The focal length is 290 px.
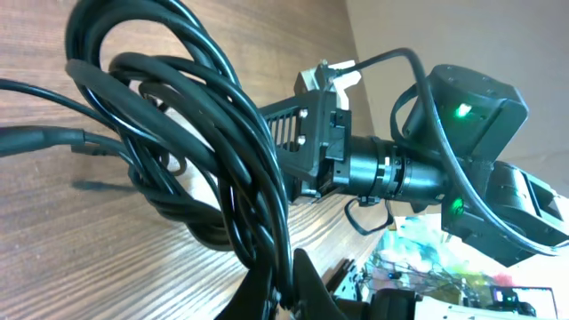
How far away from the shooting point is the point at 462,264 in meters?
2.19

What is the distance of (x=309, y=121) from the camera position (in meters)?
0.21

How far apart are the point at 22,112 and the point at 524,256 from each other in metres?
0.41

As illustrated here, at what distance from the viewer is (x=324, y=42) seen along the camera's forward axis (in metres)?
0.69

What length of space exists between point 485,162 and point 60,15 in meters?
0.38

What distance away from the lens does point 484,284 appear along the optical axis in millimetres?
2061

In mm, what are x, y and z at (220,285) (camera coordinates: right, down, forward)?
(-77, 148, 340)

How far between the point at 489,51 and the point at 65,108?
873 millimetres

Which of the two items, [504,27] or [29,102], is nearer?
[29,102]

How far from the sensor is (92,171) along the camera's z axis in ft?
0.82

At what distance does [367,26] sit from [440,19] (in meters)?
0.19

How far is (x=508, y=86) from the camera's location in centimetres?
21.8

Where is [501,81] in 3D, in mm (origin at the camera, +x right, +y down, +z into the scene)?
(540, -198, 710)

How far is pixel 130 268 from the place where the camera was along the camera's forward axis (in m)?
0.26

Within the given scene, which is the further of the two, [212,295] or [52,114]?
[212,295]

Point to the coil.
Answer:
[200,133]

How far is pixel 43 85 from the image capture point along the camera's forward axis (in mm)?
229

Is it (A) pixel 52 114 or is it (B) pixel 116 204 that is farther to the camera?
(B) pixel 116 204
